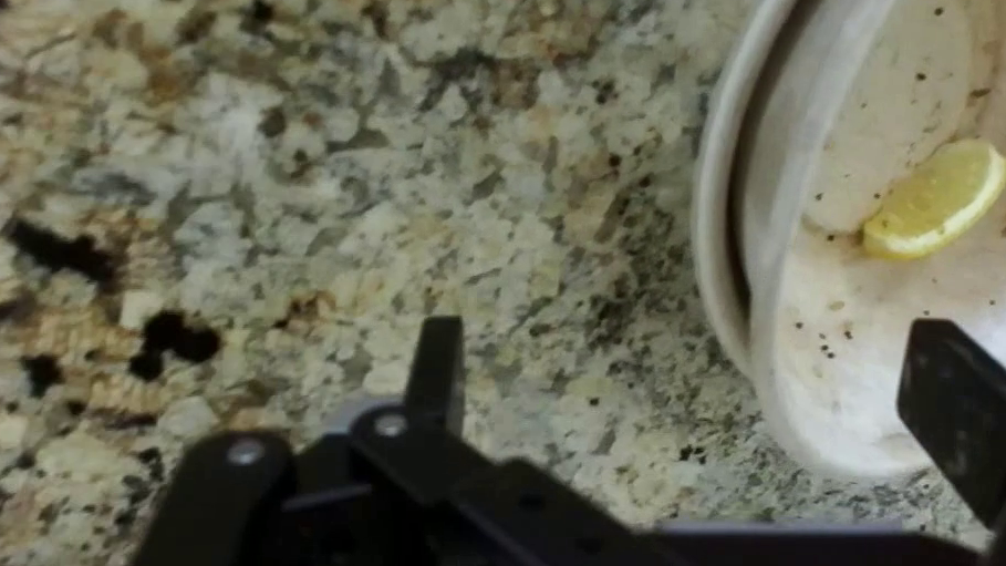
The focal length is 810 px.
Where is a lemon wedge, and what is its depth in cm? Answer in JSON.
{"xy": [939, 201], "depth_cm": 27.8}
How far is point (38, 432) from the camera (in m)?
0.251
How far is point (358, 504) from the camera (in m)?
0.112
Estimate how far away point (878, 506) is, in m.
0.412
